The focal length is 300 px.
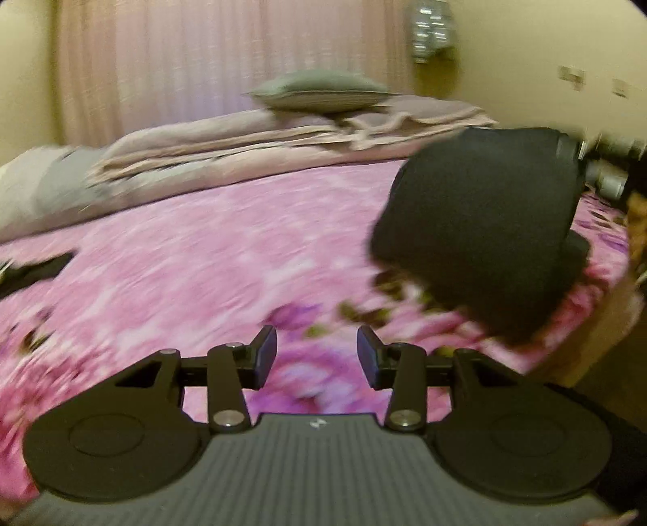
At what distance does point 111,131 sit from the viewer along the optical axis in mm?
1442

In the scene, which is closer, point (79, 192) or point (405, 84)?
point (79, 192)

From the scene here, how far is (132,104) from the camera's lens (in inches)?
56.13

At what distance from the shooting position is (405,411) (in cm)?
6.5

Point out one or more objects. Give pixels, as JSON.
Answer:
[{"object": "bed", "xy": [202, 263]}]

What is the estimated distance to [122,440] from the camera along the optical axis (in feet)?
0.152

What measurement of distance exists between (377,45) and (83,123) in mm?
2073

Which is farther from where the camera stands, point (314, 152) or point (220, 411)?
point (314, 152)

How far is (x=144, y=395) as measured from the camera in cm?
6.3

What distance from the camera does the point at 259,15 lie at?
4.603 ft

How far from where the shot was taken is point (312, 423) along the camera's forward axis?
0.062 m

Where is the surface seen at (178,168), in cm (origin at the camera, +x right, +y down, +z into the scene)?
(-38.0, -26.3, 72.4)

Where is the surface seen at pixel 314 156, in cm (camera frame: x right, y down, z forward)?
(-1.7, -30.9, 82.0)

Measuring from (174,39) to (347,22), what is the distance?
1147 mm

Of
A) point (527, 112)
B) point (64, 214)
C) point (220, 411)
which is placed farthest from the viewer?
point (527, 112)

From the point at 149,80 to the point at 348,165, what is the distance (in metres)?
1.520

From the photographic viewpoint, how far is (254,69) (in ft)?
5.212

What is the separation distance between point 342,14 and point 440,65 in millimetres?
869
